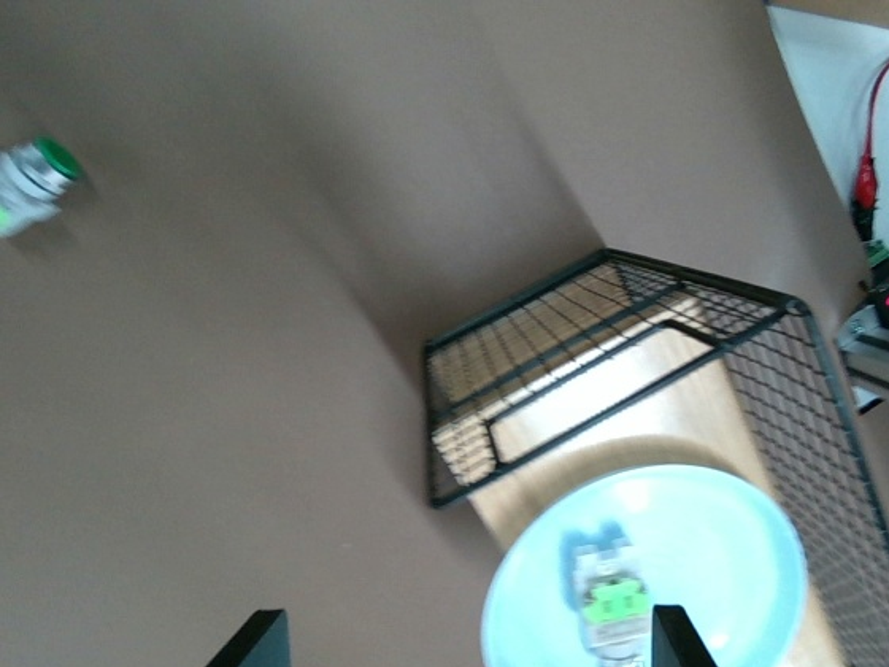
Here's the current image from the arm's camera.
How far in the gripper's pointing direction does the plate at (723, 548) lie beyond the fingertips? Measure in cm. Around 18.8cm.
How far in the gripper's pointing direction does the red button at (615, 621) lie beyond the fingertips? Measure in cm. Around 16.0cm.
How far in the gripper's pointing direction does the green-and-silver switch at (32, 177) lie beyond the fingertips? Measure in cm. Around 21.9cm.
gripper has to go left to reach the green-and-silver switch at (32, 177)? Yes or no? Yes.
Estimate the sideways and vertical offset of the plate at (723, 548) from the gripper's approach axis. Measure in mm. Right 132mm, then down 47mm.
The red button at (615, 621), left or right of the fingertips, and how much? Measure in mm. Right 65mm.
